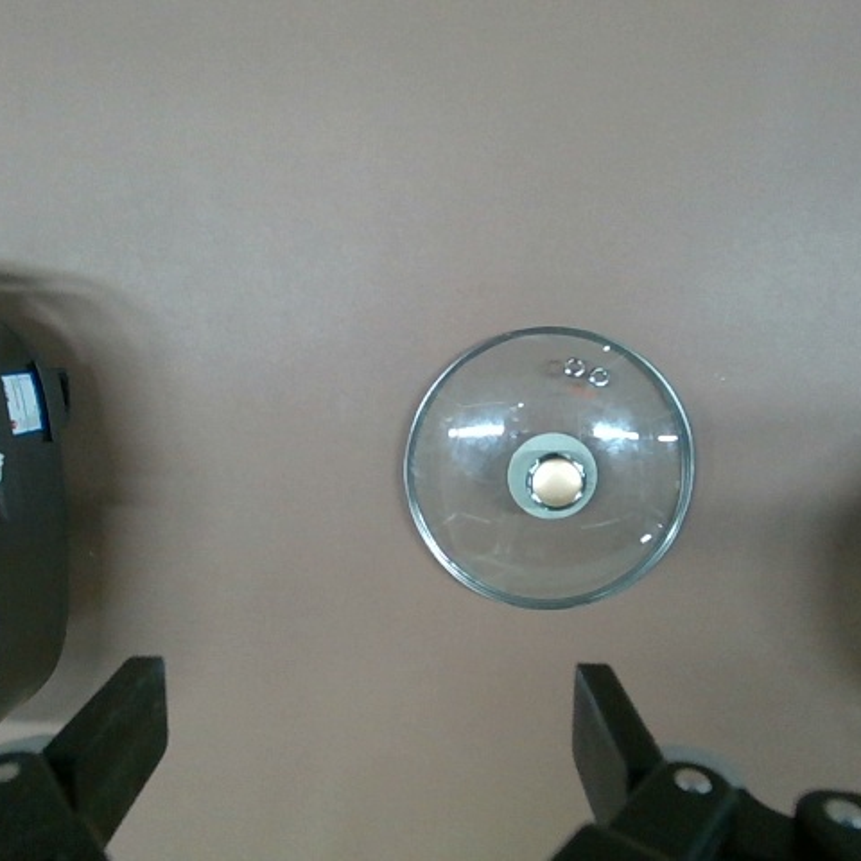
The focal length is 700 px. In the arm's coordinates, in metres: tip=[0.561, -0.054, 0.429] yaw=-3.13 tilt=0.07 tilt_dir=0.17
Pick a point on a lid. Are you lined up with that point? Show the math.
Lid: at (549, 449)
Going straight down, the gripper lands at: (435, 461)
Gap right in the picture ~ 0.092 m
Gap up in the picture ~ 0.013 m
Picture right, in the arm's axes = (cos(yaw), sin(yaw)) = (cos(-3.13), sin(-3.13)) = (-1.000, -0.012)
Picture up, in the arm's axes = (-sin(yaw), cos(yaw)) = (0.012, -1.000)
Move = gap right * picture right + gap up * picture up = 0.092 * (-1.000, -0.012) + 0.013 * (0.012, -1.000) = (-0.092, -0.014) m
New position = tip + move = (0.561, -0.054) + (-0.092, -0.014) = (0.469, -0.068) m
Length of the move = sqrt((-0.092)**2 + (-0.014)**2) = 0.093 m
Lined up (within 0.02 m)? 0.093 >= 0.02, so no
